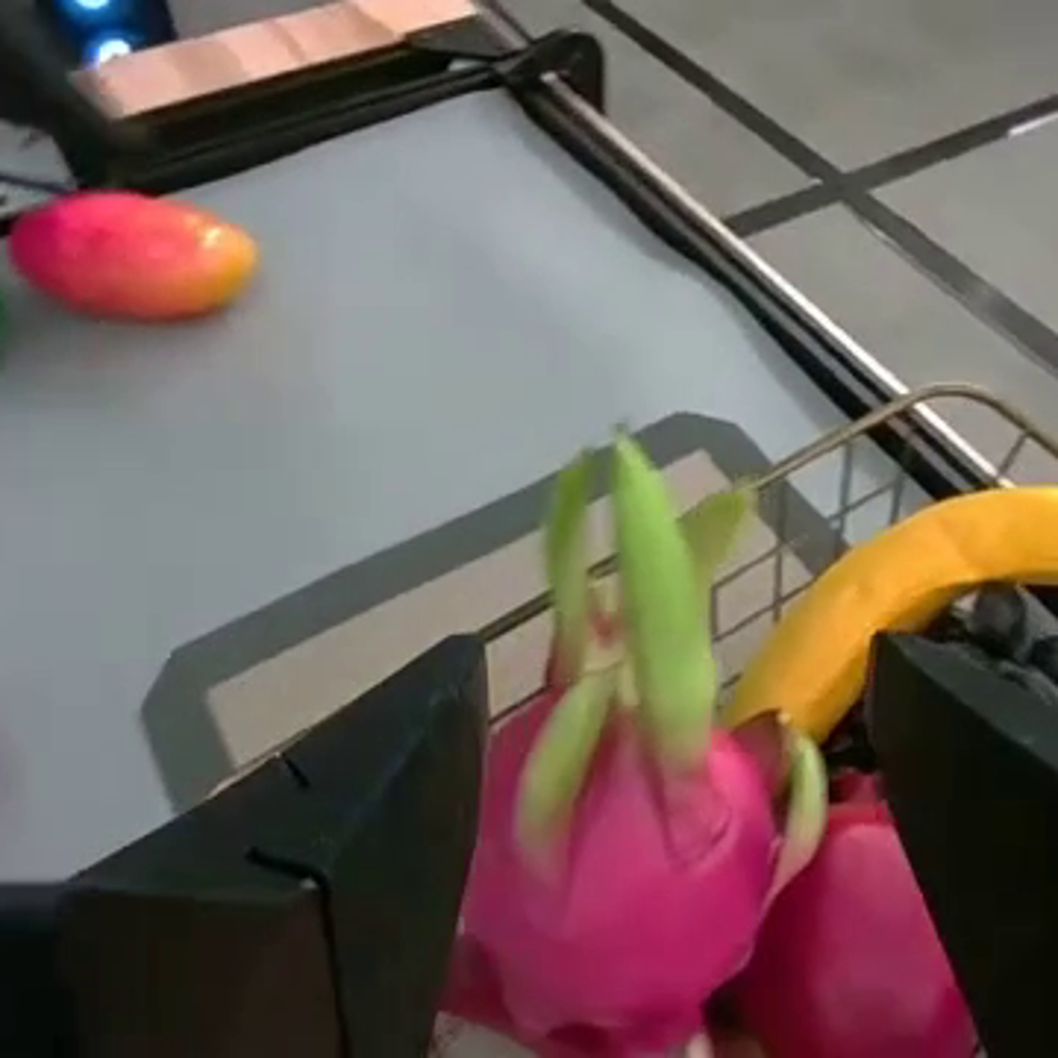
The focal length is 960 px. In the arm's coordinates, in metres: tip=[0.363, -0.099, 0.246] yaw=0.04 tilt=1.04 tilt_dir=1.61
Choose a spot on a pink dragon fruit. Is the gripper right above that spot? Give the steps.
Pink dragon fruit: at (633, 856)
Where the gripper would land: (657, 994)
Error right in the image ≈ -0.006 m
Error up in the image ≈ 0.023 m
Image right, in the arm's axes = (cos(yaw), sin(yaw)) = (cos(0.04), sin(0.04)) = (0.999, 0.040)
Image up, in the arm's axes = (-sin(yaw), cos(yaw)) = (-0.040, 0.999)
Move = error right * image right + error up * image up = -0.006 * (0.999, 0.040) + 0.023 * (-0.040, 0.999) = (-0.007, 0.023) m
Goal = tip + move = (0.363, -0.099) + (-0.007, 0.023) = (0.356, -0.076) m
Length of the move = sqrt((-0.007)^2 + 0.023^2) = 0.024 m
Lined up (within 0.02 m)? 0.024 >= 0.02, so no
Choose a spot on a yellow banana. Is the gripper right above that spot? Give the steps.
Yellow banana: at (971, 574)
Where the gripper would land: (657, 994)
Error right in the image ≈ 0.100 m
Error up in the image ≈ 0.119 m
Image right, in the arm's axes = (cos(yaw), sin(yaw)) = (cos(0.04), sin(0.04)) = (0.999, 0.040)
Image up, in the arm's axes = (-sin(yaw), cos(yaw)) = (-0.040, 0.999)
Move = error right * image right + error up * image up = 0.100 * (0.999, 0.040) + 0.119 * (-0.040, 0.999) = (0.095, 0.123) m
Goal = tip + move = (0.363, -0.099) + (0.095, 0.123) = (0.458, 0.024) m
Length of the move = sqrt(0.095^2 + 0.123^2) = 0.155 m
Lined up (within 0.02 m)? 0.155 >= 0.02, so no
